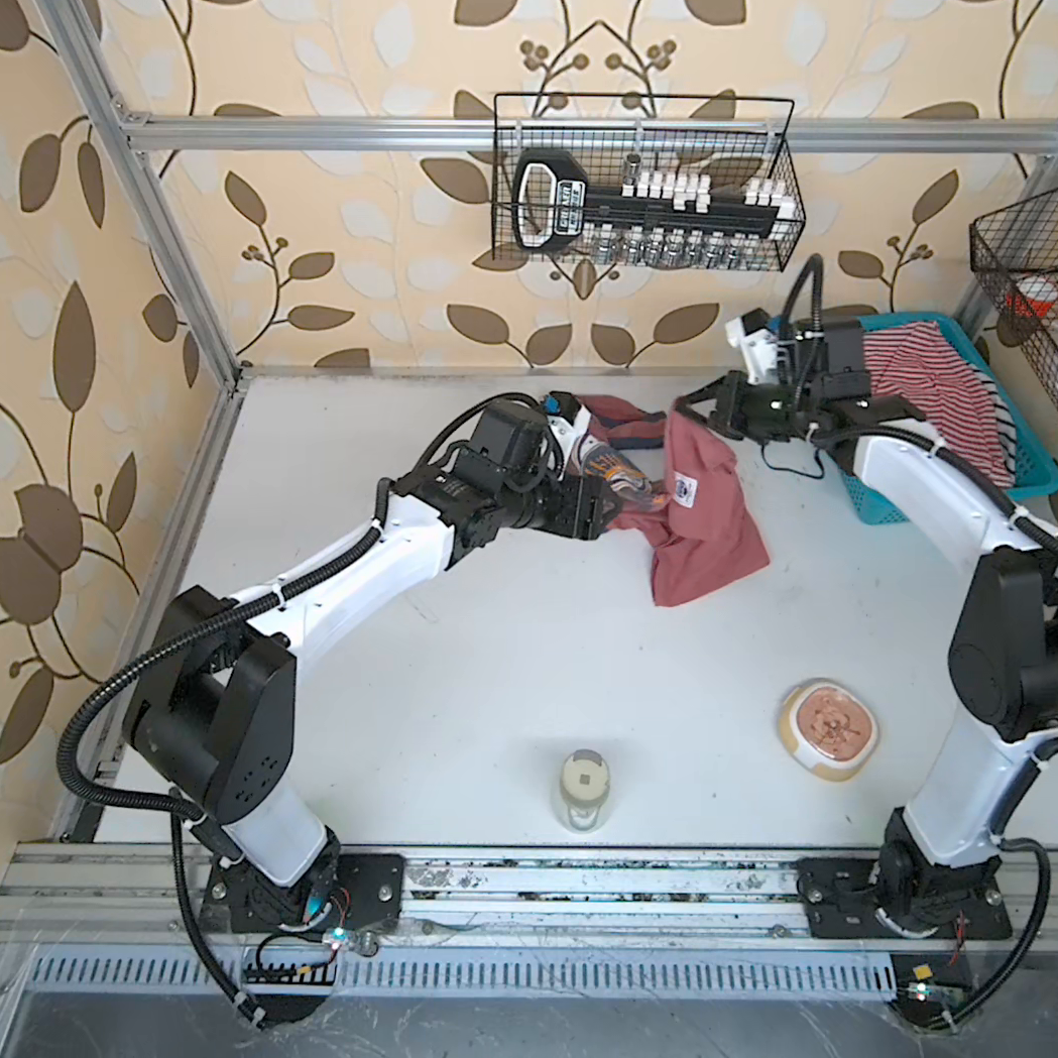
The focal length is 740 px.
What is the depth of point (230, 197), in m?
1.021
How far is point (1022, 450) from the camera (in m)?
1.016
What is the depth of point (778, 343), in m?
0.830
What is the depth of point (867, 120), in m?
0.931
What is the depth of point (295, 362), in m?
1.265
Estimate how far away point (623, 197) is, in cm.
84.0
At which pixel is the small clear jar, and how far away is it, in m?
(583, 794), 0.725 m
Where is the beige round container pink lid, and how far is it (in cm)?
(829, 728), 84.0 cm
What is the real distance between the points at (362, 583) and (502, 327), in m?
0.733
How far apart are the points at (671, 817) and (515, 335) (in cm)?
74.0
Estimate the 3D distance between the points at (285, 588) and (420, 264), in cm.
71.3
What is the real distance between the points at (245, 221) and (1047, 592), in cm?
102.5
